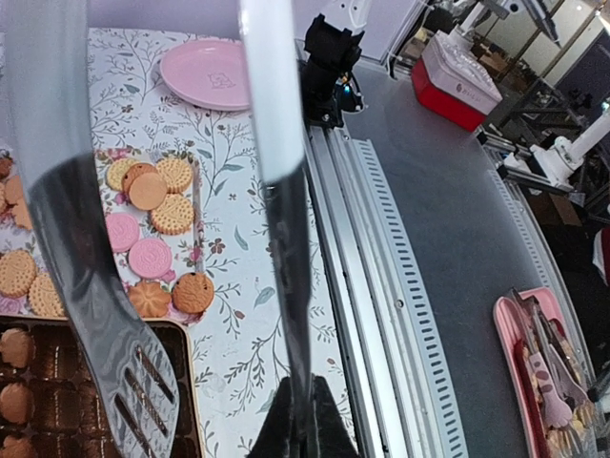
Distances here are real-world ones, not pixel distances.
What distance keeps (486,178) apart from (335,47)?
1.424 feet

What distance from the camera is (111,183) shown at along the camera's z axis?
1.050ft

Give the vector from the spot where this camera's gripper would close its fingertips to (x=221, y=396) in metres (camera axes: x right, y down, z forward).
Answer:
(-0.073, 0.102, 0.165)

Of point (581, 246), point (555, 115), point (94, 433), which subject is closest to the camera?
point (94, 433)

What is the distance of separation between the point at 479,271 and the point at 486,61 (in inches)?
202.65

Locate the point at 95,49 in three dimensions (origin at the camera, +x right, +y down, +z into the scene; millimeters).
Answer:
(-371, -315, 445)

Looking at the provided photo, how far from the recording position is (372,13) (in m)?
0.635

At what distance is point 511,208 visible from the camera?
60.9 centimetres

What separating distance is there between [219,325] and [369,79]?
0.610 meters

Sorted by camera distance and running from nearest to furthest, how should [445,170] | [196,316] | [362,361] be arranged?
1. [196,316]
2. [362,361]
3. [445,170]

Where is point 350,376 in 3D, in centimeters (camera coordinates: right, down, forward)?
(5.0, 15.8, 31.1)

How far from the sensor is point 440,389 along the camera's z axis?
0.329m

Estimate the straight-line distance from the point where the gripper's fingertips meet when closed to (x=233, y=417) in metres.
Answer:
0.208

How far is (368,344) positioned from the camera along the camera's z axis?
0.335m

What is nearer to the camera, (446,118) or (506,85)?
(446,118)

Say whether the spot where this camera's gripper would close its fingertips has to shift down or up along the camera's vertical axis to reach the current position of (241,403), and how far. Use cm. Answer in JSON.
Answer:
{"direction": "down", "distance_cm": 11.0}

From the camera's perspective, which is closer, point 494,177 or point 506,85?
point 494,177

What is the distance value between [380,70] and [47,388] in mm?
850

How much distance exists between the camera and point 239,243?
1.146 ft

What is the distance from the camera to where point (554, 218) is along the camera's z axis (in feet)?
6.195

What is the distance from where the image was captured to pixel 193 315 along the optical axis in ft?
0.938

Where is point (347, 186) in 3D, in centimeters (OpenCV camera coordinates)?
(6.4, -5.4, 45.4)

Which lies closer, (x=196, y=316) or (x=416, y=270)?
(x=196, y=316)

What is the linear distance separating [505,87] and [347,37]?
473.6cm

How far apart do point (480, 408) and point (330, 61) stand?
546 mm

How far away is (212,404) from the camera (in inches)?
9.93

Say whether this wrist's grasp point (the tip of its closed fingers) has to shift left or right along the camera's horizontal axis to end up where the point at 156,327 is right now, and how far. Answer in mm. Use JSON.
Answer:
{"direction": "left", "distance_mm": 113}
